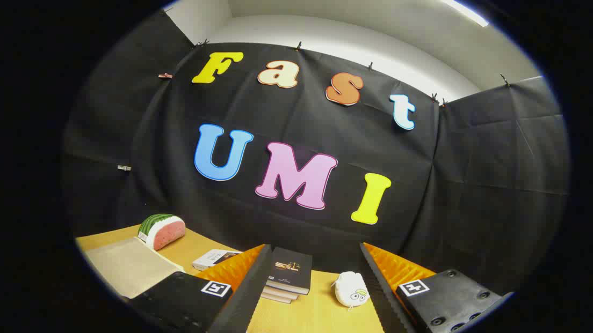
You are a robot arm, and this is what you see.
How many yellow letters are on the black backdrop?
There are two yellow letters on the backdrop.
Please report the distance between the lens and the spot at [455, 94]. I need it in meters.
About 0.939 m
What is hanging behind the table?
A black cloth backdrop hangs behind the table.
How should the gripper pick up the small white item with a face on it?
Close the fingers gently around its sides and lift it straight up, so it isn't squashed.
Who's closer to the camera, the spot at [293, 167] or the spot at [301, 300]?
The spot at [301, 300]
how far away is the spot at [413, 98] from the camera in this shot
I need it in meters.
About 0.918 m
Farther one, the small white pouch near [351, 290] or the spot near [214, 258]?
The spot near [214, 258]
